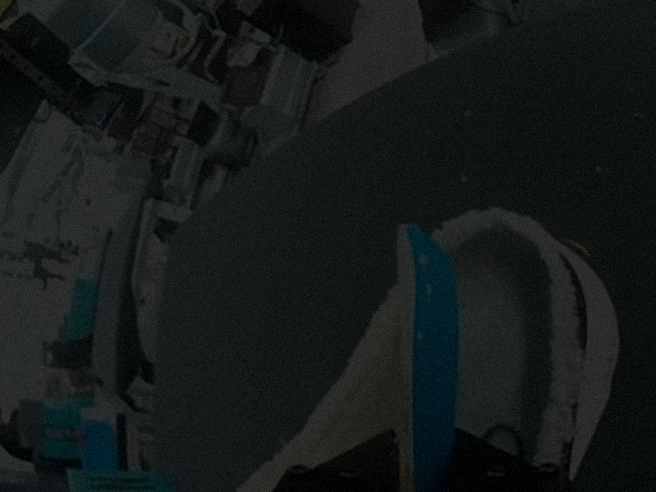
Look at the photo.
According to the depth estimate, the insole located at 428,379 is 0.091 m from the camera.
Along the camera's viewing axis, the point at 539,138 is 0.163 m out.
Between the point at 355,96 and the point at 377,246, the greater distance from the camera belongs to the point at 355,96.
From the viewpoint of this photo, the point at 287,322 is 0.281 m away.
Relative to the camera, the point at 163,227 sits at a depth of 1.272 m.
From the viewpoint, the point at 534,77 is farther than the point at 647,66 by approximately 0.051 m.
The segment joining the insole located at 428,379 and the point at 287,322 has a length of 0.199 m.
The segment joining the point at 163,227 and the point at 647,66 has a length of 1.358 m.
